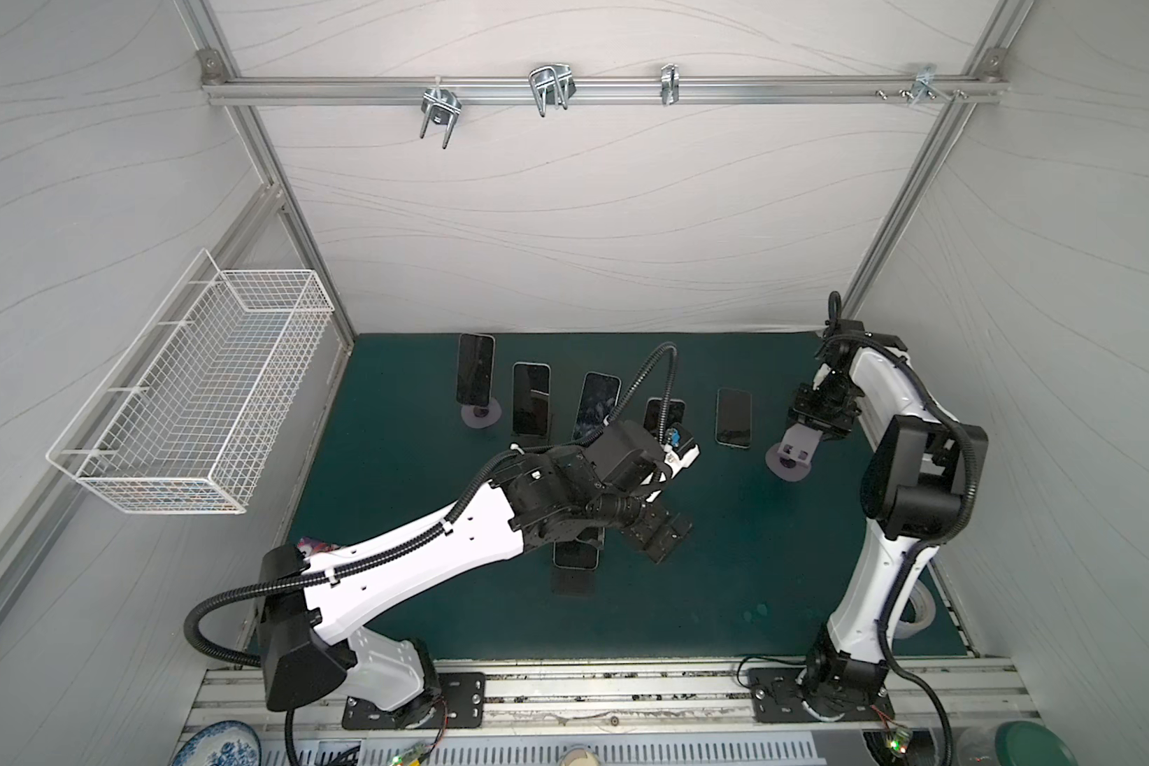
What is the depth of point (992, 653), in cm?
82.8
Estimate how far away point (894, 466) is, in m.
0.561
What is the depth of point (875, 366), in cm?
68.1
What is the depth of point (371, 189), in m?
0.986
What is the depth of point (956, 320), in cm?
89.3
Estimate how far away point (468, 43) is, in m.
0.788
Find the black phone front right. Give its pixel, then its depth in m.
(734, 429), 1.065 m
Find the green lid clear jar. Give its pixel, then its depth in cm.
(1018, 762), 61.9 cm
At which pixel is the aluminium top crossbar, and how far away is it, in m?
(224, 87), 0.791 m
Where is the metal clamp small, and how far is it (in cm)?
(670, 86), 80.6 cm
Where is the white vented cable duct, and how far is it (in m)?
(370, 755), 0.711 m
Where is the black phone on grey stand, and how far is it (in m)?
(601, 386), 0.974 m
